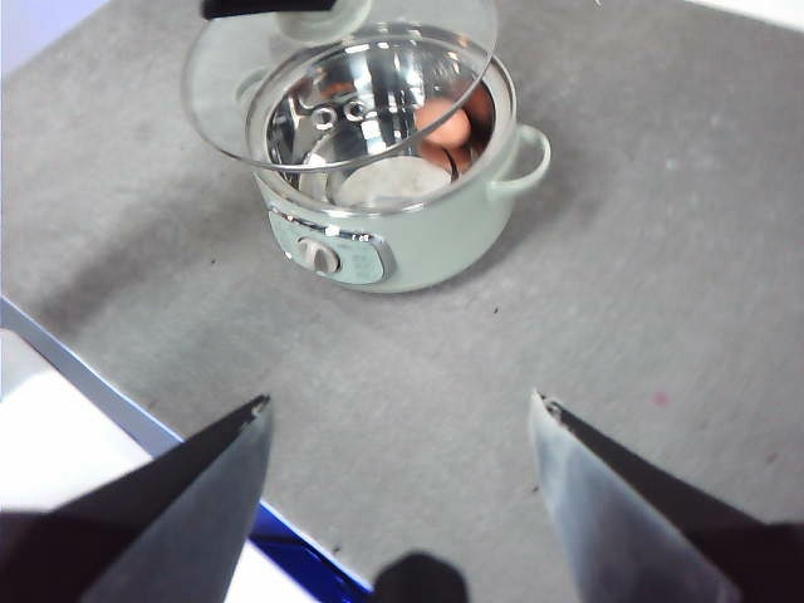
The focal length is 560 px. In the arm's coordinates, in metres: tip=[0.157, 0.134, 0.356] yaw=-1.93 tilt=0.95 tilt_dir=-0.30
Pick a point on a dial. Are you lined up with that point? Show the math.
Dial: at (322, 256)
Where the gripper would land, going straight down: (445, 585)
Error right in the picture: about -0.094 m
Error up in the picture: about 0.233 m
Picture right, in the arm's axes = (cos(yaw), sin(yaw)) = (cos(-1.93), sin(-1.93)) = (-0.352, -0.936)
Picture up, in the arm's axes = (-sin(yaw), cos(yaw)) = (0.936, -0.352)
Move = error right * picture right + error up * picture up = -0.094 * (-0.352, -0.936) + 0.233 * (0.936, -0.352) = (0.251, 0.006) m
Target = tip + move = (0.157, 0.134) + (0.251, 0.006) = (0.408, 0.140) m
Length of the move = sqrt(0.251^2 + 0.006^2) = 0.251 m
Lined up (within 0.02 m)? 0.251 >= 0.02, so no
